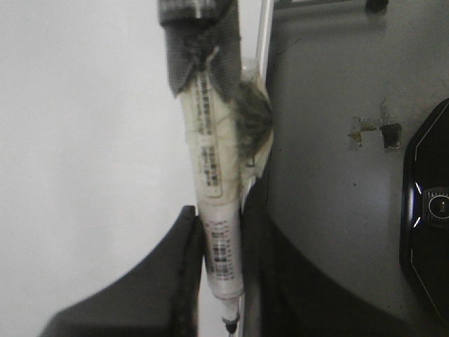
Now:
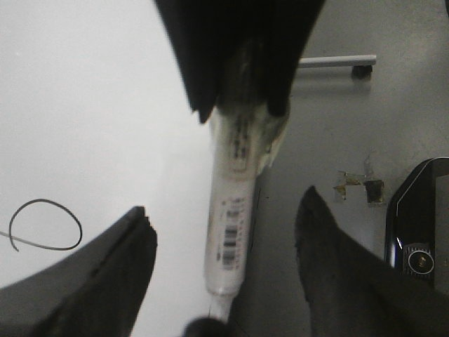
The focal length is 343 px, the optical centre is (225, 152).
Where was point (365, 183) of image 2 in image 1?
[381, 128]
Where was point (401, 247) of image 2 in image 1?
[420, 192]
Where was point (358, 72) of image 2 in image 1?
[373, 5]
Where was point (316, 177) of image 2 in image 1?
[330, 125]
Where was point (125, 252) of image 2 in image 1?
on the gripper
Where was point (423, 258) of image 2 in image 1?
[444, 203]
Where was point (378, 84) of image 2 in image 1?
[394, 18]
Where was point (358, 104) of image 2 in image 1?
[372, 42]
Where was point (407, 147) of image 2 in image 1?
[427, 86]
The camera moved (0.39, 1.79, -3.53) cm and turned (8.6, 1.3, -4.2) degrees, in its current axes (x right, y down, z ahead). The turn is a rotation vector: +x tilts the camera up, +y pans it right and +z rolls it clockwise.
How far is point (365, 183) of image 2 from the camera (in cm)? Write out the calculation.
Match in image 1: (381, 128)
Lens distortion: small
Without the rotation = (381, 128) rotated by (-8.6, -1.3, 4.2) degrees = (372, 191)
Parallax in y = 191 - 183 = 8 px, too small to triangulate
Depth by eye ≈ 99.3 cm
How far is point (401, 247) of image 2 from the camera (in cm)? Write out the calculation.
Match in image 1: (420, 192)
Lens distortion: small
Without the rotation = (420, 192) rotated by (-8.6, -1.3, 4.2) degrees = (411, 259)
Parallax in y = 259 - 247 = 12 px
Pixels from centre = 259 - 152 = 107 px
Depth = (focal length * move down - pixels from centre * move ahead) / parallax = (343 * 1.79 - 107 * (-3.53)) / 12 = (613.97 - (-377.71)) / 12 = 991.68 / 12 = 82.6 cm
